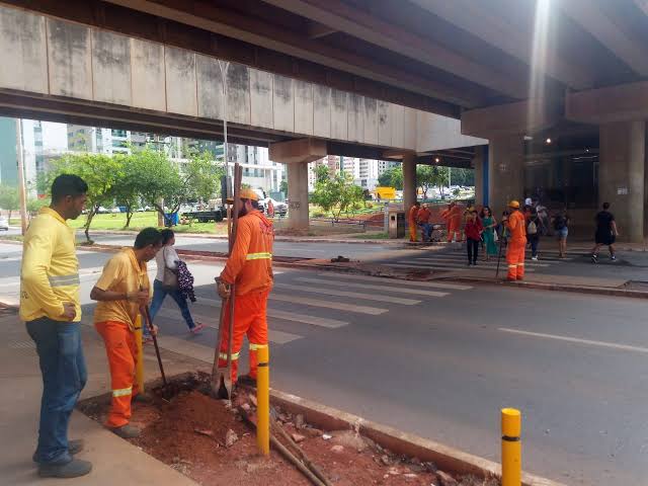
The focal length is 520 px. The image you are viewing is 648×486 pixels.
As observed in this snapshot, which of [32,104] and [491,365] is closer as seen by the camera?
[491,365]

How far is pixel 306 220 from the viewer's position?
1330 inches

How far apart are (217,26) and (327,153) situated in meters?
22.1

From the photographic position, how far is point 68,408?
353cm

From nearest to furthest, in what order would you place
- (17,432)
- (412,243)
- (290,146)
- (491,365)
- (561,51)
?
(17,432) → (491,365) → (561,51) → (412,243) → (290,146)

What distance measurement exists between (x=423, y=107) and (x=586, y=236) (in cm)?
1051

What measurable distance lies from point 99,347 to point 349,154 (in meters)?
32.7

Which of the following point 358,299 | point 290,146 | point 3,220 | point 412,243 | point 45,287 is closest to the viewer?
point 45,287

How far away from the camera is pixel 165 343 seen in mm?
7527

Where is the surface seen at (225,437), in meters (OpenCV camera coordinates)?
(-0.81, 1.59, 4.26)

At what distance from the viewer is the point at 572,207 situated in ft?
114

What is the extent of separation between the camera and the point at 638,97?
1888cm

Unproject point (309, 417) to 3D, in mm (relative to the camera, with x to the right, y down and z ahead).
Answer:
(-133, 1586, 4734)

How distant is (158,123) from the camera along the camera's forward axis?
954 inches

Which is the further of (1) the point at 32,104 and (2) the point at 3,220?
(2) the point at 3,220

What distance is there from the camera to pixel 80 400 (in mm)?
4906

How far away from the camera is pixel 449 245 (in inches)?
885

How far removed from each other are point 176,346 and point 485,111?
18.7 metres

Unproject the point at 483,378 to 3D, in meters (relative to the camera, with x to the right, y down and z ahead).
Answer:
(1.77, 1.50, 5.77)

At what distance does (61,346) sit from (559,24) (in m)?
15.2

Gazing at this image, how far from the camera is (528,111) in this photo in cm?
2109

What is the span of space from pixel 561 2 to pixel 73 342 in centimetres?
1223

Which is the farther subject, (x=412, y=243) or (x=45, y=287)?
(x=412, y=243)
